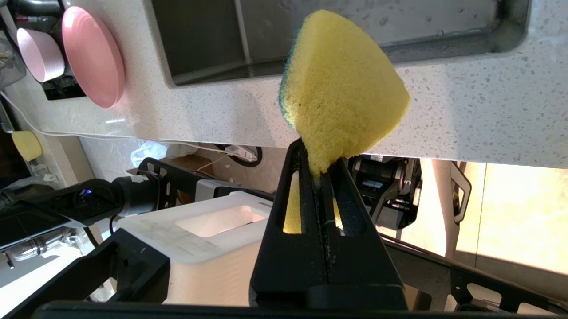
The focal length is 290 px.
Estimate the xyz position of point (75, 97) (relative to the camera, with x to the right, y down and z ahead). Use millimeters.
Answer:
(-554, -169, 748)

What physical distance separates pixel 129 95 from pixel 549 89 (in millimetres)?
657

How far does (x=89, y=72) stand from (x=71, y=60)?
49mm

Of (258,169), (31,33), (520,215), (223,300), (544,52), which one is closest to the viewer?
(544,52)

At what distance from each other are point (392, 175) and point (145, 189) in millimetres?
843

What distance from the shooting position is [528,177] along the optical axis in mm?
1051

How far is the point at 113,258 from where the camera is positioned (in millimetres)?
304

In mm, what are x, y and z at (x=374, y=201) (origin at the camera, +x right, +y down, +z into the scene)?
(314, 141, 1013)

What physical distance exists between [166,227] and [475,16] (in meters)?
0.509

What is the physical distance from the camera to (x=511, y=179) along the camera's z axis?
1.082 m

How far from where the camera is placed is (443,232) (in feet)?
3.326

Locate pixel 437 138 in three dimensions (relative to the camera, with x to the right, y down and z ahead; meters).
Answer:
(0.157, -0.024, 0.295)

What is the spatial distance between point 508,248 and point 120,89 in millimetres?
1422

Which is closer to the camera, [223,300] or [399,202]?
[223,300]

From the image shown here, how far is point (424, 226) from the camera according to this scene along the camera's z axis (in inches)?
41.28

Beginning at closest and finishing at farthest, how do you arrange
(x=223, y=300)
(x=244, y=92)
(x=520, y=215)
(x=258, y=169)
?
1. (x=223, y=300)
2. (x=244, y=92)
3. (x=520, y=215)
4. (x=258, y=169)

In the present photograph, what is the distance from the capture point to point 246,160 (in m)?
1.719

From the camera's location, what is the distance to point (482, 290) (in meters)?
0.338

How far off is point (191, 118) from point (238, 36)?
0.252 meters

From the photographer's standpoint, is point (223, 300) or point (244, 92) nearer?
point (223, 300)

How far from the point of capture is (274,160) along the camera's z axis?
1629mm

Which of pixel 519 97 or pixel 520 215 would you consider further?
pixel 520 215

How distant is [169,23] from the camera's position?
1.689 feet
